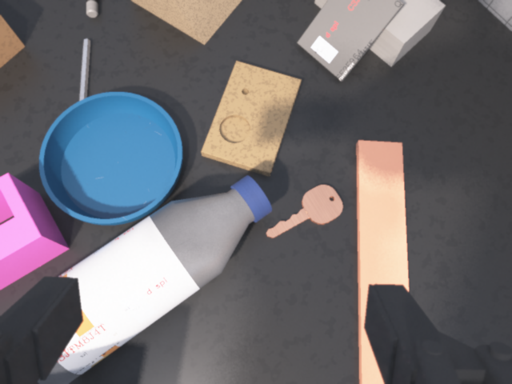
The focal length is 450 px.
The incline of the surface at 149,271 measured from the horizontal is 15°.
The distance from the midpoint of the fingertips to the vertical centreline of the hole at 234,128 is 14 centimeters.
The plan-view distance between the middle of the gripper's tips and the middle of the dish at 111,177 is 14 centimeters.
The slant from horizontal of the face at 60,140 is 73°.
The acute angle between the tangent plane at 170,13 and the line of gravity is 0°.
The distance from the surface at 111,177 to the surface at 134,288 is 11 centimeters.
